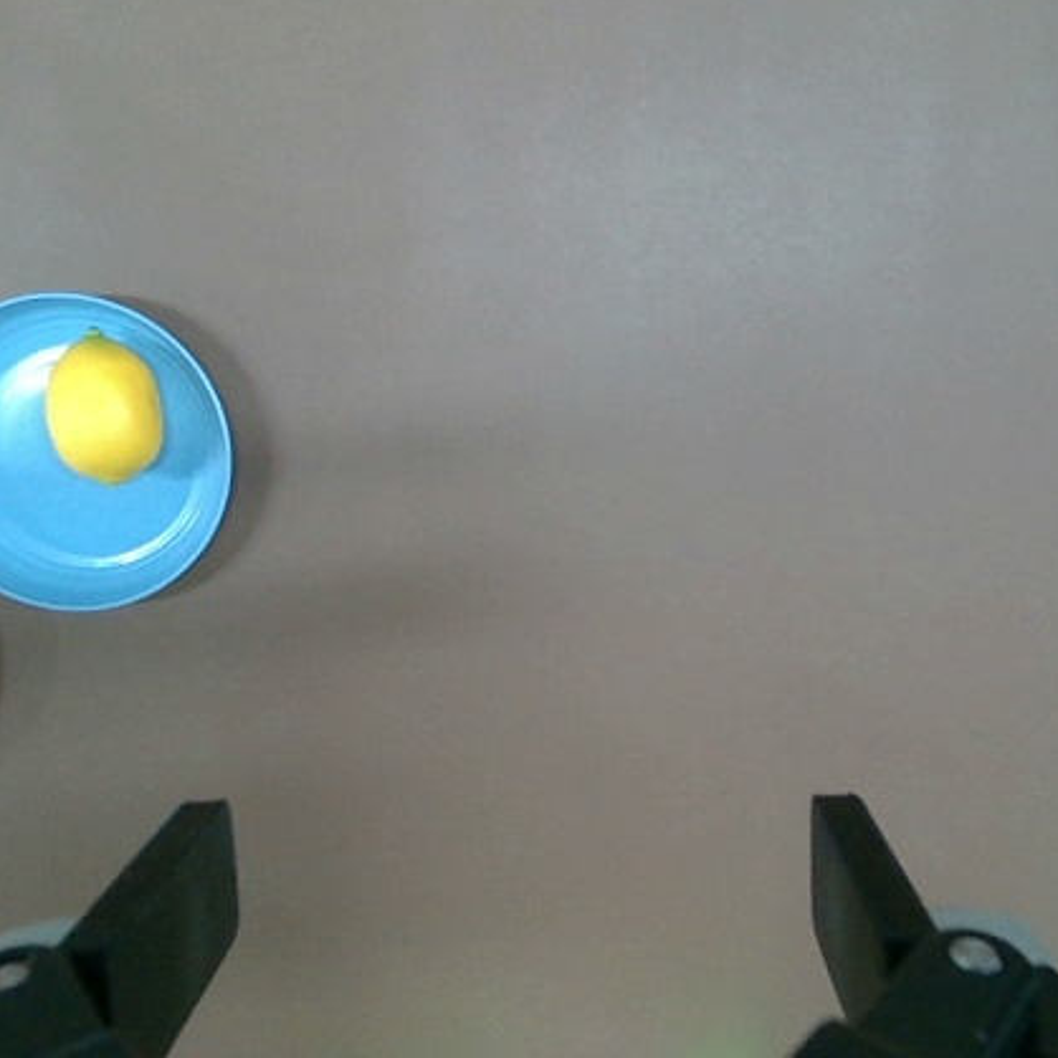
### Between the blue plate located at (x=46, y=537) and the lemon, which one has the shorter length in reality?
the lemon

### What is the camera-frame offset (left/right, up/down, forward/back) of the lemon located at (x=105, y=406) relative to the blue plate located at (x=46, y=537)?
right: 7.3 cm, up: 8.1 cm, back: 7.1 cm

